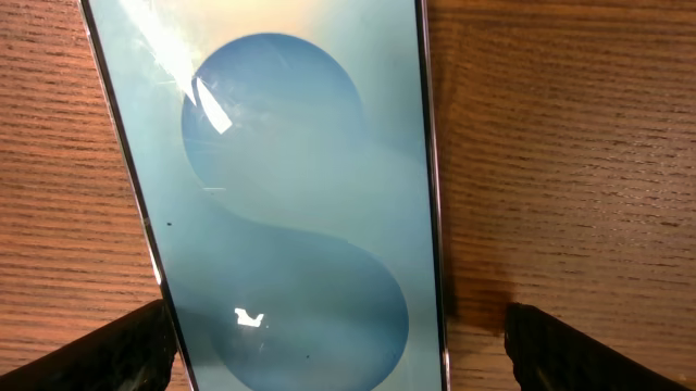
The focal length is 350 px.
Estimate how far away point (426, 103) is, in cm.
8.4
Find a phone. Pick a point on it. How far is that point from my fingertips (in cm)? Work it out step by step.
Where the fingertips would meet: at (345, 321), depth ≈ 9.5 cm
Phone: at (266, 91), depth ≈ 8.1 cm
Forward = object depth − fingertip depth = 8.1 − 9.5 = -1.4 cm
Right of the fingertips ≈ -1.8 cm
Down from the fingertips ≈ -5.8 cm
Total distance = √(forward² + right² + down²) = √((-1.4)² + (-1.8)² + (-5.8)²) = 6.2 cm
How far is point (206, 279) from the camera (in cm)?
9.4
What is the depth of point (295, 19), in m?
0.078
